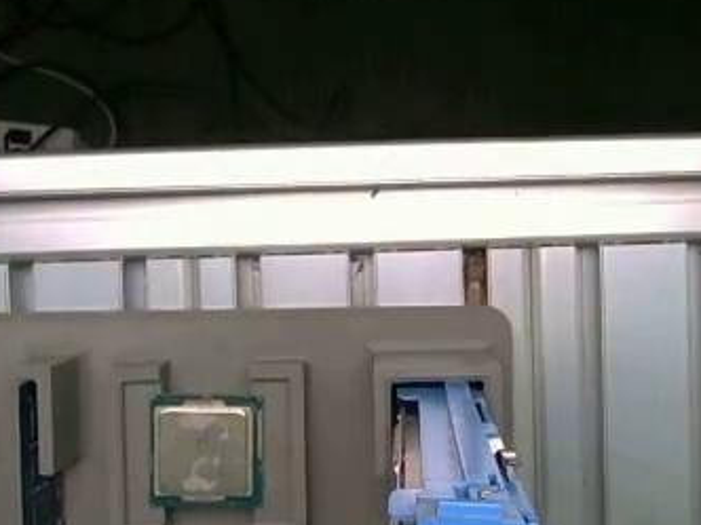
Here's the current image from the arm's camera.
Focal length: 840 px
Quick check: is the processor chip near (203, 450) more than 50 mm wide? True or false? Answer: False
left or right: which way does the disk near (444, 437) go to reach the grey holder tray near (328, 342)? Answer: Left
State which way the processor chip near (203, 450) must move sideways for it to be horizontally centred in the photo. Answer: Right
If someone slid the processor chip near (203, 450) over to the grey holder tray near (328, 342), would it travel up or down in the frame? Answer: Up
